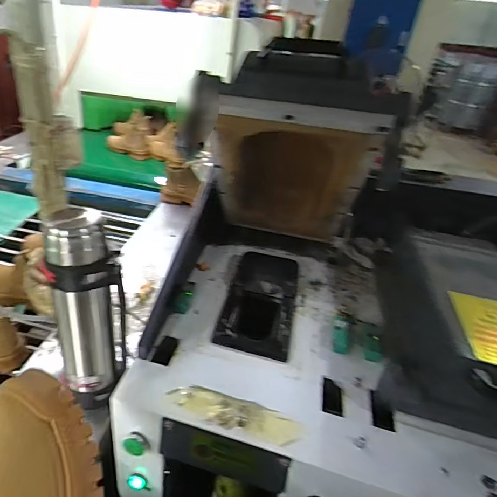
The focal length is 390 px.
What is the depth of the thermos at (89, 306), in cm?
71.5
